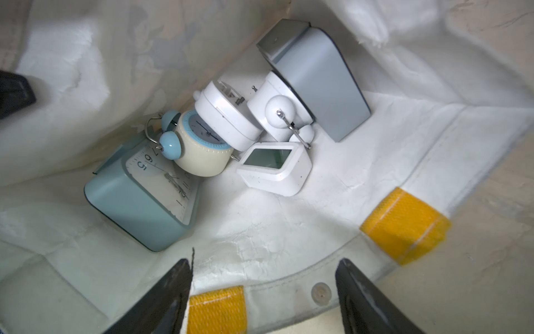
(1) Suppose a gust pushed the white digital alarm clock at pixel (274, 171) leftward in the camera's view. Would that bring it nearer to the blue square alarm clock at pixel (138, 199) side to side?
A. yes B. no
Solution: A.
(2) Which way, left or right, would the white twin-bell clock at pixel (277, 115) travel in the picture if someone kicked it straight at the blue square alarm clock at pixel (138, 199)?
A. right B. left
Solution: B.
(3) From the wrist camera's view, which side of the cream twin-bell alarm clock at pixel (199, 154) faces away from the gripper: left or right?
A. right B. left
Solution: B.
